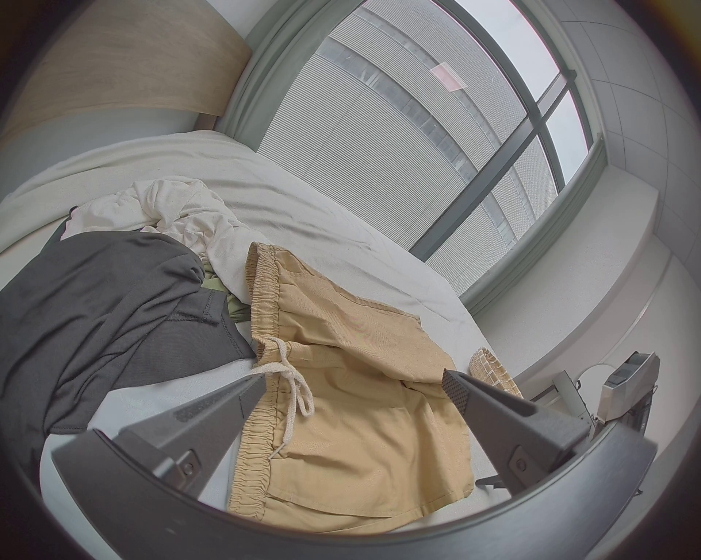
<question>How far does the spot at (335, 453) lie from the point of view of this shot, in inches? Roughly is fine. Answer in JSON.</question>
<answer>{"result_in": 6}</answer>
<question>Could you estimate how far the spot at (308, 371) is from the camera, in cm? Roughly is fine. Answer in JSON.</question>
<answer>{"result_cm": 20}</answer>
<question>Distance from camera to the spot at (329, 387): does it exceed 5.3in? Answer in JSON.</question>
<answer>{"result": true}</answer>
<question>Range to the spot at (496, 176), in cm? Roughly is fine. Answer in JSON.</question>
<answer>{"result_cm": 104}</answer>
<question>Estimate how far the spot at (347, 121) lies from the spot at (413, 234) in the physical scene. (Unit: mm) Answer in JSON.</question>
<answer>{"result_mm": 919}</answer>
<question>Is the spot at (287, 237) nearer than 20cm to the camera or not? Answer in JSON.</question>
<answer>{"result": false}</answer>
